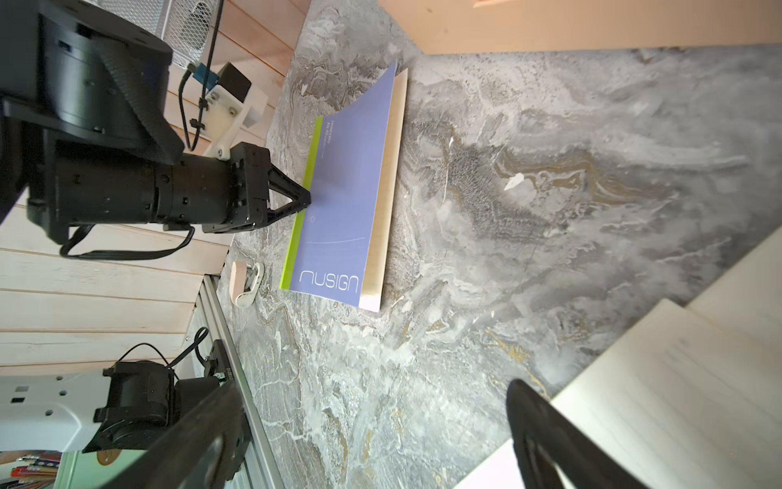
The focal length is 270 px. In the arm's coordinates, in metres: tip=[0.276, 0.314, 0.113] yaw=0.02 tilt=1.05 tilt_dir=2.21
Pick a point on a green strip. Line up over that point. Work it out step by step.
Green strip: pixel (319, 123)
Going straight down, the gripper lands at: (496, 374)
Error right in the image: about -0.207 m
Error up in the image: about 0.286 m
Image right, in the arm's axes = (cos(yaw), sin(yaw)) = (cos(0.02), sin(0.02)) = (1.000, 0.020)
Image up, in the arm's axes = (-sin(yaw), cos(yaw)) = (-0.020, 1.000)
Move = error right * image right + error up * image up = -0.207 * (1.000, 0.020) + 0.286 * (-0.020, 1.000) = (-0.213, 0.282) m
New position = tip + move = (0.276, 0.314) + (-0.213, 0.282) = (0.063, 0.596) m
Distance to move = sqrt((-0.213)^2 + 0.282^2) = 0.353 m
Already lined up (within 0.02 m)? 0.353 >= 0.02, so no
